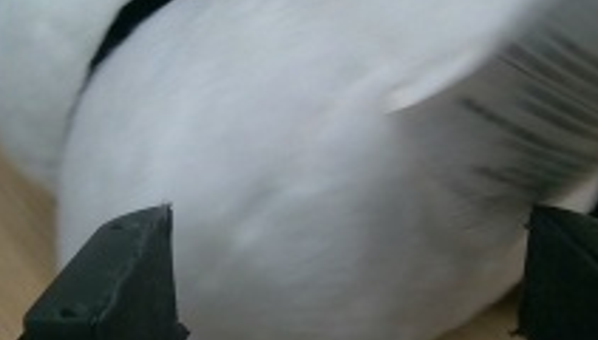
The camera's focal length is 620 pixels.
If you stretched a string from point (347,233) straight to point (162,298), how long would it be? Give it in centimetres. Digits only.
5.0
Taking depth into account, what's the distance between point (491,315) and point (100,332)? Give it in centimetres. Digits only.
16.5
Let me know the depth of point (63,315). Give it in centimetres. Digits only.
6.6
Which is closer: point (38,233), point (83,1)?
point (83,1)
